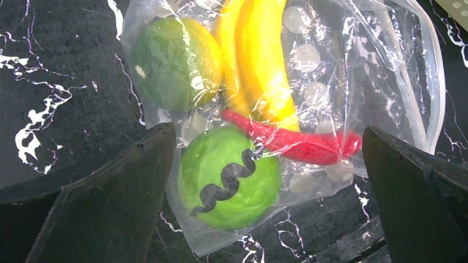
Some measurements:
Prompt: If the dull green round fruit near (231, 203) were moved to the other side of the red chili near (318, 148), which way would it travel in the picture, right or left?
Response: right

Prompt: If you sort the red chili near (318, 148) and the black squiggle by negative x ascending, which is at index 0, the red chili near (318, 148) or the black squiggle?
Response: the red chili

